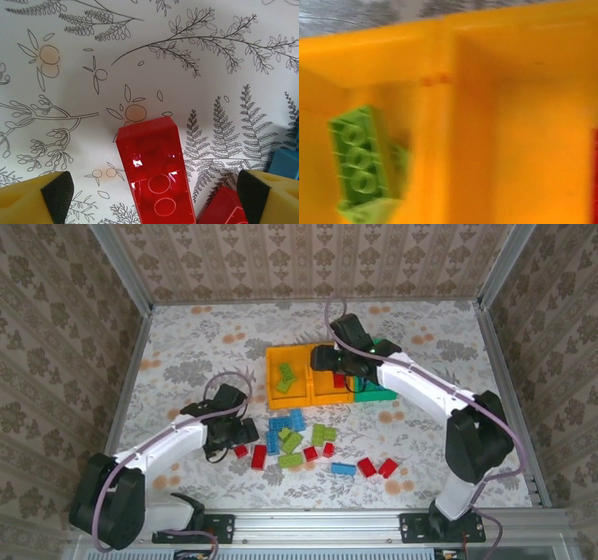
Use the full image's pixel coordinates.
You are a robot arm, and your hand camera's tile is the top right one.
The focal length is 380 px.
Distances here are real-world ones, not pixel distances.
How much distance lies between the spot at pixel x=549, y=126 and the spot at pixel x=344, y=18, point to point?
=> about 200 mm
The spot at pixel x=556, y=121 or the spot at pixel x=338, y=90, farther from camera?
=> the spot at pixel x=338, y=90
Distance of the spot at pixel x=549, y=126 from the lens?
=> about 239 mm
